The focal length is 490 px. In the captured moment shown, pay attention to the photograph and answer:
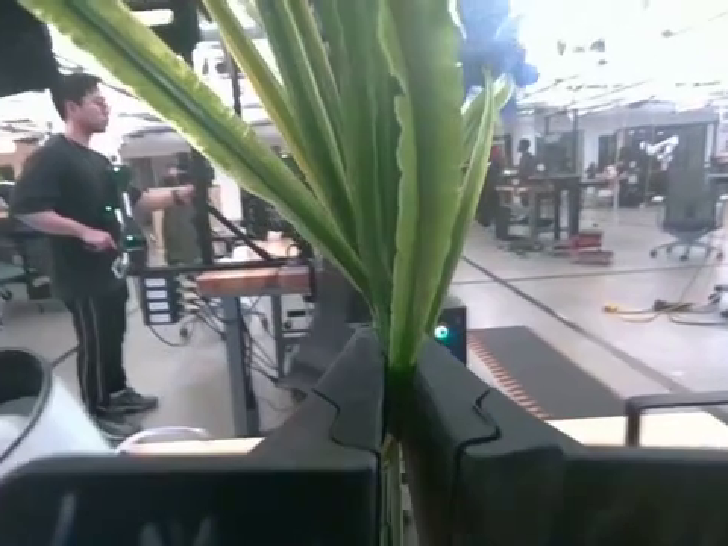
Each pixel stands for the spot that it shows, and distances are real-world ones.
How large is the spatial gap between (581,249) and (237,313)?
414.3 cm

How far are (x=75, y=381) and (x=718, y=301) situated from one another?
433.3cm

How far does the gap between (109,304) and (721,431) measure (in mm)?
2026

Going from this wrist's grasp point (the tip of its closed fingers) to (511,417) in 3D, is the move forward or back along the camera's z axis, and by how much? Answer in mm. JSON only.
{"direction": "back", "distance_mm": 43}

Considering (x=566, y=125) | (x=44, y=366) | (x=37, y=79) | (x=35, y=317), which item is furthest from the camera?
(x=566, y=125)

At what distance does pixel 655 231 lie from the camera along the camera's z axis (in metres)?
4.580

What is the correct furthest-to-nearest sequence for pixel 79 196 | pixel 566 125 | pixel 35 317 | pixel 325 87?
pixel 566 125, pixel 35 317, pixel 79 196, pixel 325 87

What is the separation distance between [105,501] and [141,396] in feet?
8.604

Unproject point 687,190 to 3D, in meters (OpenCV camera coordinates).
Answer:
(2.839, -0.726, 4.391)

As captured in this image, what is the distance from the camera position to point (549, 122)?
4.663 metres

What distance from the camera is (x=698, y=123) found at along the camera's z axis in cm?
425.3

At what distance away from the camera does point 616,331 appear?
3.292 metres

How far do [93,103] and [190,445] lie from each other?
179.9 centimetres

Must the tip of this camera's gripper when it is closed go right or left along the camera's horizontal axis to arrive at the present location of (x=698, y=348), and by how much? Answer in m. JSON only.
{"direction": "right", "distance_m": 1.971}

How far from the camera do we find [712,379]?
257.8cm

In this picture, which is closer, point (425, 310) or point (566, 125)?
point (425, 310)

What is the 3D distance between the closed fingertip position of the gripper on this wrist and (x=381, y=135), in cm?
4.8

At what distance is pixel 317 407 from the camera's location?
6.9 cm

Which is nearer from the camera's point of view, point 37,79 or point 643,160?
point 37,79

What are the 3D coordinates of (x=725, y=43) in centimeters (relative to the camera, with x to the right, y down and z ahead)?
(292.6, -186.1, 404.9)

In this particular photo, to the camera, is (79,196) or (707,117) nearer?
(79,196)

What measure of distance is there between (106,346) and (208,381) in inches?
25.28

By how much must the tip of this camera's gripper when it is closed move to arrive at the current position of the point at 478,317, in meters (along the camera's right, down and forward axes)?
(0.834, 0.312, 3.559)

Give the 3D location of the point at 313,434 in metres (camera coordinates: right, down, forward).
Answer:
(-0.006, 0.020, 0.061)

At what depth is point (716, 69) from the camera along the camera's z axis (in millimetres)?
4109

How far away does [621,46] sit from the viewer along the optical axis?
429.9 centimetres

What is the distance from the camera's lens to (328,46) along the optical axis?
8.6 centimetres
